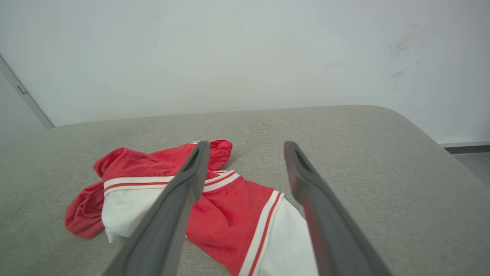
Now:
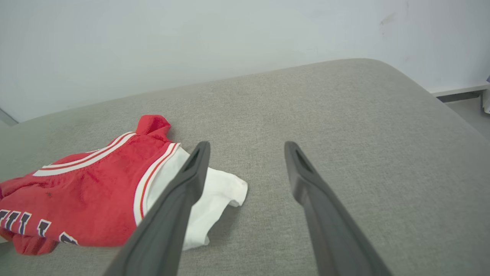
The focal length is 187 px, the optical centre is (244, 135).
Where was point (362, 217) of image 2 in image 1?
[371, 243]
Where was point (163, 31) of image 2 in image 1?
[201, 65]
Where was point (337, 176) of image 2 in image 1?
[350, 205]
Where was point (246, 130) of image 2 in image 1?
[270, 156]
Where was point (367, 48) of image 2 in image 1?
[380, 96]
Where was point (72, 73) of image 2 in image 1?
[115, 89]
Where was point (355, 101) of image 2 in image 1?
[368, 143]
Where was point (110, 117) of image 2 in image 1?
[148, 131]
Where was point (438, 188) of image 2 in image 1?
[440, 225]
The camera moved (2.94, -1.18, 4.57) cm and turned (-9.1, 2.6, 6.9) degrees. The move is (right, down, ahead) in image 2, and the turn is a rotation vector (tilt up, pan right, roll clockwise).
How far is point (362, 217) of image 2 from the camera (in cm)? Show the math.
Match in image 1: (371, 243)
Lens distortion: too large to triangulate
Depth ≈ 18.7 cm
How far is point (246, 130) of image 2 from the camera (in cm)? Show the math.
Match in image 1: (270, 156)
Lens distortion: small
Without the rotation = (270, 156) rotated by (9.1, -2.6, -6.9) degrees = (262, 124)
Parallax in x = 262 - 246 = 16 px
Pixels from centre = 262 - 244 = 18 px
Depth = (focal length × move right - pixels from centre × move ahead) / parallax = (187 × 2.94 - 18 × 4.57) / 16 = (549.78 - 82.26) / 16 = 467.52 / 16 = 29.2 cm
